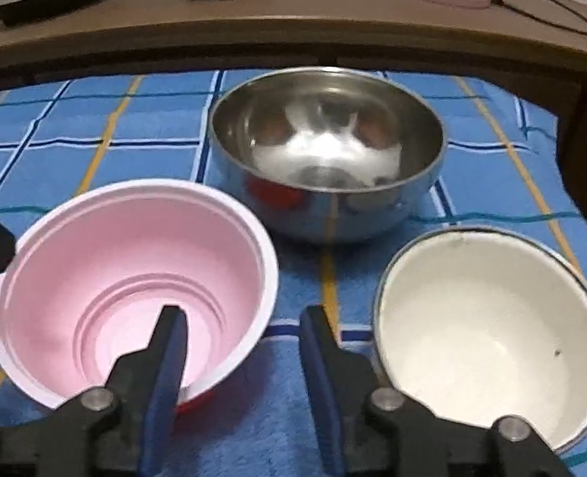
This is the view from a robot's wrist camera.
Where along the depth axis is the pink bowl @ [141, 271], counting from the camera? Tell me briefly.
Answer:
In camera coordinates, the pink bowl @ [141, 271] has a depth of 19.8 cm.
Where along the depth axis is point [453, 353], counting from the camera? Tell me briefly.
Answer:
In camera coordinates, point [453, 353] has a depth of 18.6 cm.
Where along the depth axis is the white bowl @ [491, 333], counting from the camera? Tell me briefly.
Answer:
In camera coordinates, the white bowl @ [491, 333] has a depth of 19.0 cm.
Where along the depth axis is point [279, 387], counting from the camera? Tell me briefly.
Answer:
In camera coordinates, point [279, 387] has a depth of 17.4 cm.
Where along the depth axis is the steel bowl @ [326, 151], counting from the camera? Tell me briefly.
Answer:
In camera coordinates, the steel bowl @ [326, 151] has a depth of 26.0 cm.
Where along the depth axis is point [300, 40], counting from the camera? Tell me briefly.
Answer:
In camera coordinates, point [300, 40] has a depth of 39.8 cm.
